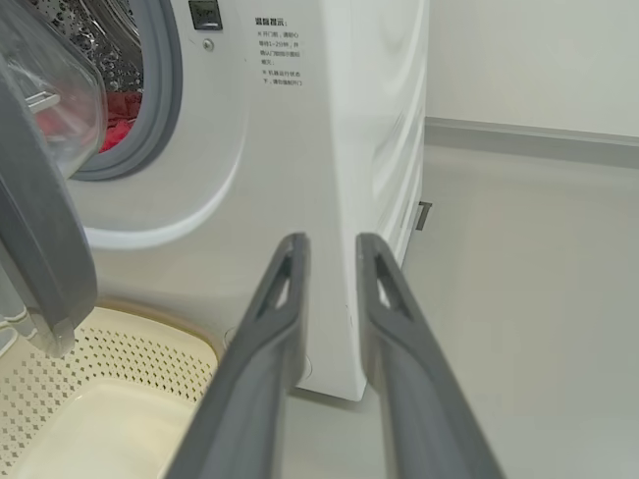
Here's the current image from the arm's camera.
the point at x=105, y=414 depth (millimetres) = 632
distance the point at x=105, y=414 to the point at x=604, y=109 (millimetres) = 983
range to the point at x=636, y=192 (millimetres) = 940
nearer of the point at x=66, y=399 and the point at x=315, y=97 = point at x=315, y=97
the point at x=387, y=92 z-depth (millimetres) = 489
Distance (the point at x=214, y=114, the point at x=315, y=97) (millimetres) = 101
